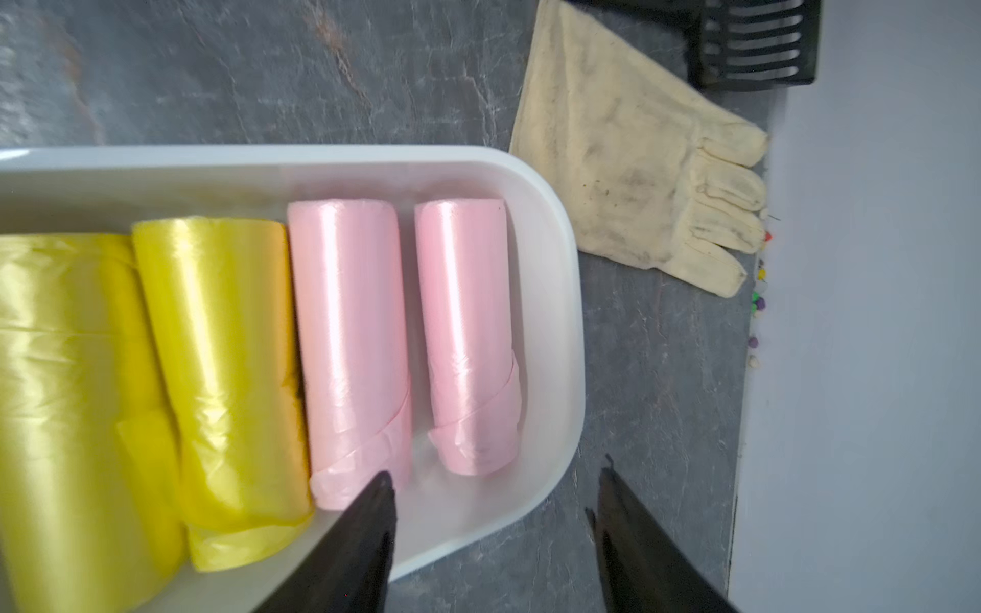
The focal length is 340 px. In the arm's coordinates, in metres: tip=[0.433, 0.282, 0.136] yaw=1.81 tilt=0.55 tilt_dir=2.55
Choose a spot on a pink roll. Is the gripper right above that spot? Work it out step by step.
Pink roll: pixel (342, 233)
Where the gripper would land: (415, 377)
Offset right in the image ~ -0.034 m
Offset up in the image ~ 0.070 m
Image right, in the arm's axes = (cos(yaw), sin(yaw)) = (cos(1.81), sin(1.81)) = (-0.237, 0.972)
Image up, in the arm's axes = (-sin(yaw), cos(yaw)) = (-0.972, -0.237)
Move = offset right * image right + offset up * image up = -0.034 * (-0.237, 0.972) + 0.070 * (-0.972, -0.237) = (-0.060, -0.050) m
Target = tip + move = (0.433, 0.282) + (-0.060, -0.050) = (0.373, 0.232) m
Distance to move = sqrt((-0.060)**2 + (-0.050)**2) = 0.078 m
Lined up (within 0.02 m)? 0.078 >= 0.02, so no
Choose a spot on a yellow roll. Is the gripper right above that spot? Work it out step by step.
Yellow roll: pixel (212, 264)
Where the gripper would land: (415, 377)
Offset right in the image ~ -0.077 m
Offset up in the image ~ 0.058 m
Image right, in the arm's axes = (cos(yaw), sin(yaw)) = (cos(1.81), sin(1.81)) = (-0.237, 0.972)
Image up, in the arm's axes = (-sin(yaw), cos(yaw)) = (-0.972, -0.237)
Move = offset right * image right + offset up * image up = -0.077 * (-0.237, 0.972) + 0.058 * (-0.972, -0.237) = (-0.038, -0.089) m
Target = tip + move = (0.433, 0.282) + (-0.038, -0.089) = (0.395, 0.193) m
Distance to move = sqrt((-0.038)**2 + (-0.089)**2) = 0.097 m
Lined up (within 0.02 m)? 0.097 >= 0.02, so no
